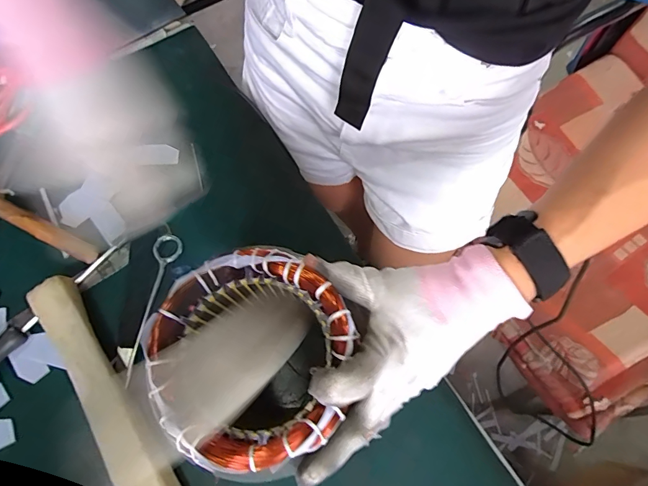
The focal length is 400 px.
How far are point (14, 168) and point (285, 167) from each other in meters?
0.349

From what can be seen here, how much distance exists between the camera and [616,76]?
2.363 feet

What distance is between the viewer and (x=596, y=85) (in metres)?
0.724

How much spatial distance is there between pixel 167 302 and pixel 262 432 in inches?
4.19

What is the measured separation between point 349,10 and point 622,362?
0.586 m

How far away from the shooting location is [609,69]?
2.362 ft

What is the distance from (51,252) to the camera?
1.518 feet

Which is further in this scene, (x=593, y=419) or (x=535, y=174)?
(x=535, y=174)

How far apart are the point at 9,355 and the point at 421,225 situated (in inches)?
19.36

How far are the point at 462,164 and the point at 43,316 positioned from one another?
46.0 cm

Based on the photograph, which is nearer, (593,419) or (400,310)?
(400,310)

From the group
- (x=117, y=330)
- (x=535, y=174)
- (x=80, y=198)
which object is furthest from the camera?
(x=535, y=174)

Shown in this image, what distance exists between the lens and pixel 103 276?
0.445 m

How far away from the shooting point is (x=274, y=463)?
0.767 ft

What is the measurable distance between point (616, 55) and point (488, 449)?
28.70 inches

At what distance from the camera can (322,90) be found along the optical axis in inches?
15.80

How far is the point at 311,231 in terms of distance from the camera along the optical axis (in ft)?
1.967

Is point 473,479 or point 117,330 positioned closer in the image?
point 473,479

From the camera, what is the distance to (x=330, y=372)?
0.768 feet

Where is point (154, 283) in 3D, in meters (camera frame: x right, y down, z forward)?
(-0.189, 0.046, 0.435)

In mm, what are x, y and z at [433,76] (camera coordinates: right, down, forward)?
(89, -136, 325)

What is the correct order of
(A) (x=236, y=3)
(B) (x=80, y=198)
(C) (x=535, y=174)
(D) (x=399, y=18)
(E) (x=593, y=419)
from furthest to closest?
1. (A) (x=236, y=3)
2. (C) (x=535, y=174)
3. (E) (x=593, y=419)
4. (B) (x=80, y=198)
5. (D) (x=399, y=18)

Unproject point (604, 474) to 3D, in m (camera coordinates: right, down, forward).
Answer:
(0.590, 0.488, 0.862)
